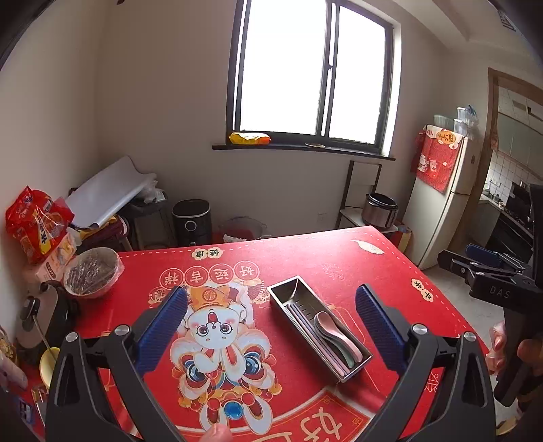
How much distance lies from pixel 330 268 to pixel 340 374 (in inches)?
13.32

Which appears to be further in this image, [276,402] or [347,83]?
[347,83]

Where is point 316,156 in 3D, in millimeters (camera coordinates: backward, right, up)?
(-1386, 327, 491)

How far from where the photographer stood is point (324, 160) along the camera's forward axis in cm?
142.3

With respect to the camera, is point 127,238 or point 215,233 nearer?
point 127,238

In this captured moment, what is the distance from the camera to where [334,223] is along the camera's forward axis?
1772mm

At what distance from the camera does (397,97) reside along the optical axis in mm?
1316

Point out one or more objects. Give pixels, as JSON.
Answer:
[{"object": "window", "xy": [312, 71]}]

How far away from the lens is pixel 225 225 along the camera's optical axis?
137.2cm

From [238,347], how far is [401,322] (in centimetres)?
39.0

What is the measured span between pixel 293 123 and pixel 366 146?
0.730 metres

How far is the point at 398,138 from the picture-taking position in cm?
151.5

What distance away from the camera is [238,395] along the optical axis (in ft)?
0.945

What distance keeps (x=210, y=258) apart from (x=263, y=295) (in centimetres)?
21.1

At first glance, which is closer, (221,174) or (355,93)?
(221,174)

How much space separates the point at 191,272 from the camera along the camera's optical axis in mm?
558

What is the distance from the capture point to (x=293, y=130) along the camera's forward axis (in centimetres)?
139.1

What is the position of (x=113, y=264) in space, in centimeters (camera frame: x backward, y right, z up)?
(-44.2, -41.9, -10.3)
